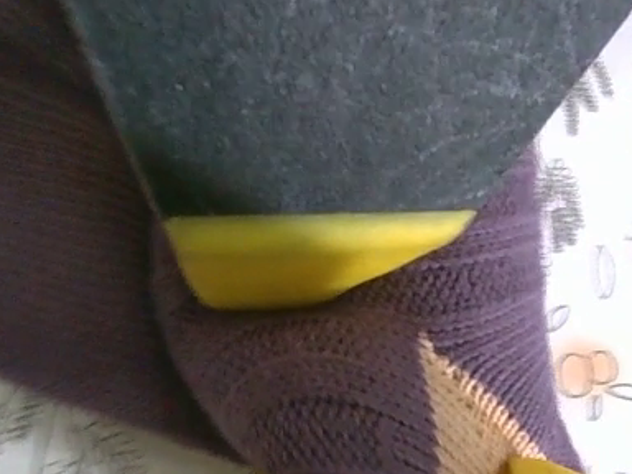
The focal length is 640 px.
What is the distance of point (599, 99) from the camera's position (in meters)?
0.140

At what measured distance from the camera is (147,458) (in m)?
0.114

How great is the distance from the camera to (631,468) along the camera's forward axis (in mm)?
120

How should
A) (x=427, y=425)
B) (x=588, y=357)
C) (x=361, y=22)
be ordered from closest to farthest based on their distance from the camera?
(x=361, y=22) < (x=427, y=425) < (x=588, y=357)

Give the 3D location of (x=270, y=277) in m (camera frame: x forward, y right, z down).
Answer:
(0.069, -0.005, 0.004)

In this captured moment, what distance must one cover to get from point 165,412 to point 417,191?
0.190 ft

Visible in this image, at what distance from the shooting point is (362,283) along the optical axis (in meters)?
0.077

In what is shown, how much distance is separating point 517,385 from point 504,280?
1.4 centimetres

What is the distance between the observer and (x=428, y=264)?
0.076 metres

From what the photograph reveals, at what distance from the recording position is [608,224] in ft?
0.435

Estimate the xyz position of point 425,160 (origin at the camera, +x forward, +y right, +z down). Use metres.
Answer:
(0.064, 0.011, -0.008)

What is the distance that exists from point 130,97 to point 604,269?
111 mm

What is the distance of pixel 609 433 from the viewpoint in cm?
12.1

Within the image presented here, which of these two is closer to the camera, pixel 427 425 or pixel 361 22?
pixel 361 22

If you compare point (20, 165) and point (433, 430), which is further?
point (20, 165)

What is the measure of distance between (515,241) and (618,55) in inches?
3.44

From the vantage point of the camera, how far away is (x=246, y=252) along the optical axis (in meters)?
0.063

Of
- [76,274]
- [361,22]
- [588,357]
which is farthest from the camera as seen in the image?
[588,357]

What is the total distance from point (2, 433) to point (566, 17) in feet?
0.358

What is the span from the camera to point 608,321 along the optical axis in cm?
12.7

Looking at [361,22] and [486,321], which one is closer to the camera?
[361,22]

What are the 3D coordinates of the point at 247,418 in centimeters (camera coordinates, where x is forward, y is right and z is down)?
(7.9, -0.8, 2.2)

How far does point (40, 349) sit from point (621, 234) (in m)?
0.113
